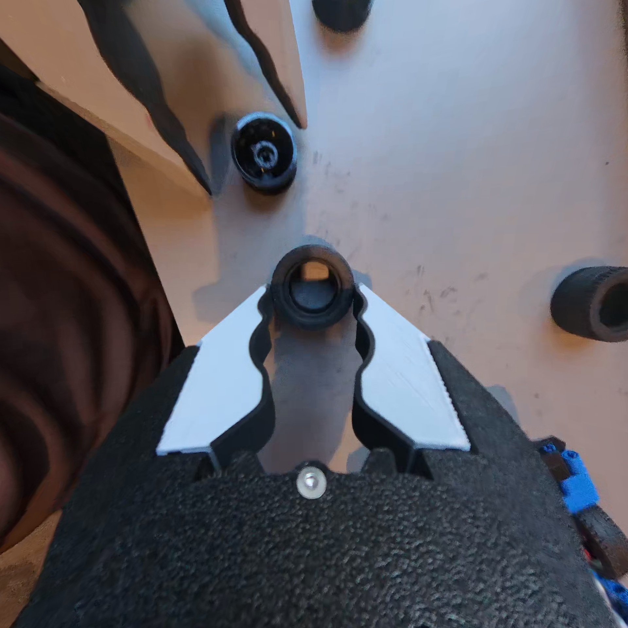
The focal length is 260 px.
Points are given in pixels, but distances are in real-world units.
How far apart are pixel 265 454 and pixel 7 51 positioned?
20.1cm

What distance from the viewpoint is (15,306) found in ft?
0.450

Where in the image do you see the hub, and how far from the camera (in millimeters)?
(263, 156), 131 millimeters

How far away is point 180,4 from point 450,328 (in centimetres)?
22.1

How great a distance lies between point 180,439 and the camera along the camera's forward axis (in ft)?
0.207

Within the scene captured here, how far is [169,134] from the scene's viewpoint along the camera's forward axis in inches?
4.24

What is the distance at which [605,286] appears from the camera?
0.470ft

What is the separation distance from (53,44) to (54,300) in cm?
12.8

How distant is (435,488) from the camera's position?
0.167ft

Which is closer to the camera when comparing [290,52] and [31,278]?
[290,52]

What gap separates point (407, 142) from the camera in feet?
0.473

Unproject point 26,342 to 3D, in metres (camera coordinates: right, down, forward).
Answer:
(-0.150, 0.015, 0.138)

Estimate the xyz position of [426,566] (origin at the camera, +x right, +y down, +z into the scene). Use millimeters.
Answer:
(18, 40, 42)

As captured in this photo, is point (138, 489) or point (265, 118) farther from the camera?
point (265, 118)

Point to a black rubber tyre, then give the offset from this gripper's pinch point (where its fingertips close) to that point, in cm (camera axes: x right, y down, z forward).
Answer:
[311,288], offset (-0.1, 0.0, -0.3)

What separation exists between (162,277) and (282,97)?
0.356ft

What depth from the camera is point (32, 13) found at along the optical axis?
72 mm

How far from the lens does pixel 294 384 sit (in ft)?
0.546

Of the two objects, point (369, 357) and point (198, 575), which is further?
point (369, 357)
